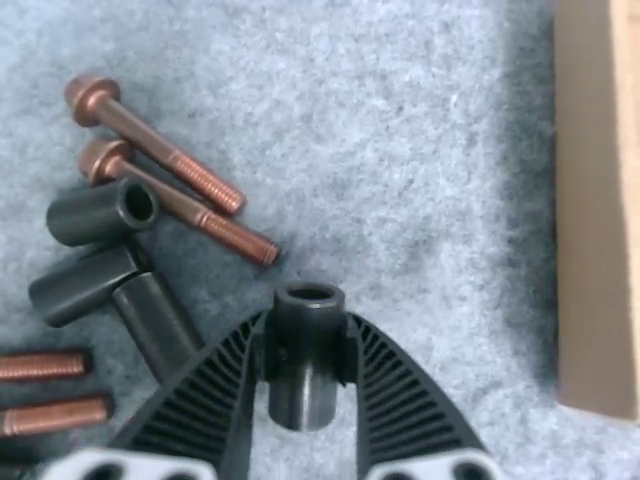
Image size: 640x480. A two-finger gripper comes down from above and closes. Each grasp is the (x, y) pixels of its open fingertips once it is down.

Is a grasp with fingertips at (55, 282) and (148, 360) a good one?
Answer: No

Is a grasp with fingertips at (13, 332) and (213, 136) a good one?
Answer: Yes

